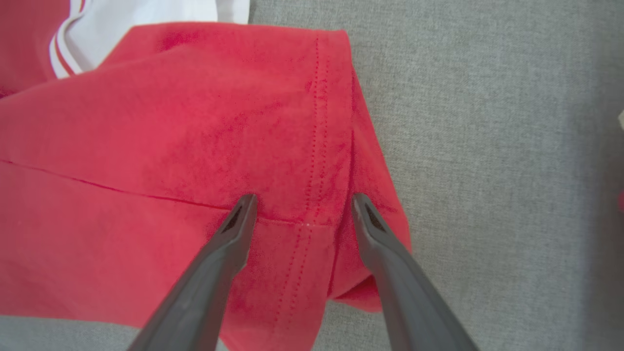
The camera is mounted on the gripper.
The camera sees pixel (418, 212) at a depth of 118 millimeters.
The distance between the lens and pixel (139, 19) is 127 millimeters.
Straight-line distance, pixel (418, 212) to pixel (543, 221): 60 millimeters.
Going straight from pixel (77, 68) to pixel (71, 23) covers 29 millimeters.
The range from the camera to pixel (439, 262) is 117 millimeters.
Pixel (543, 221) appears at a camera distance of 112 millimeters.
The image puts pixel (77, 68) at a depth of 120 millimeters.
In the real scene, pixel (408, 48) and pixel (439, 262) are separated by 111 millimeters, point to point.
